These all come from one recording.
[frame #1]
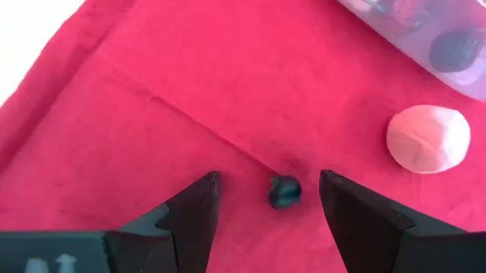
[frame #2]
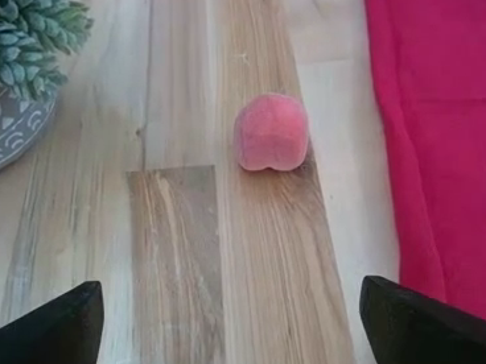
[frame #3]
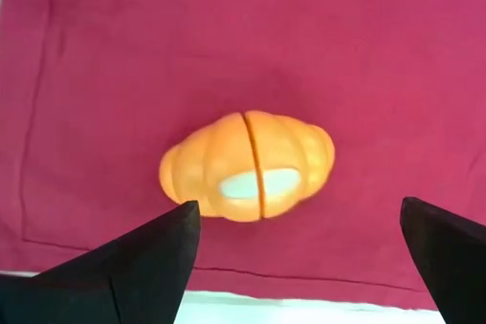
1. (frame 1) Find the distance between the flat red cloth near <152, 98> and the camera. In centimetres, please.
around 10 cm
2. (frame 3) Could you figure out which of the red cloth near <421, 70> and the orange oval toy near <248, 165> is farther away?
the red cloth
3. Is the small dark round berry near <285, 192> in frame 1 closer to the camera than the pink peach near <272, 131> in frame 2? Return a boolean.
true
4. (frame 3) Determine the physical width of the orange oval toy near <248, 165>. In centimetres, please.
around 4 cm
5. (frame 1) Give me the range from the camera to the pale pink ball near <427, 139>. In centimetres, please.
around 10 cm
